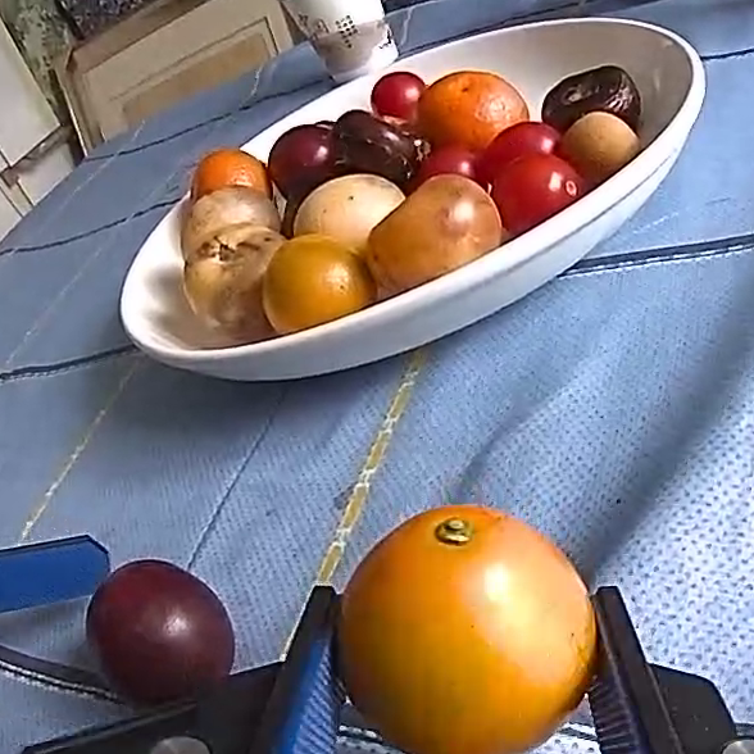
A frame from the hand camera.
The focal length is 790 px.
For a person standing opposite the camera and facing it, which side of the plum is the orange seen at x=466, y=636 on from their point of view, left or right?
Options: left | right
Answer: left
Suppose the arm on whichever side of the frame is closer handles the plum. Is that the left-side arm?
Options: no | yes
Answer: yes
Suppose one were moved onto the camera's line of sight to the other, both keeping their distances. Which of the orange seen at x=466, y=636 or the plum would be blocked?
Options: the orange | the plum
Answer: the plum
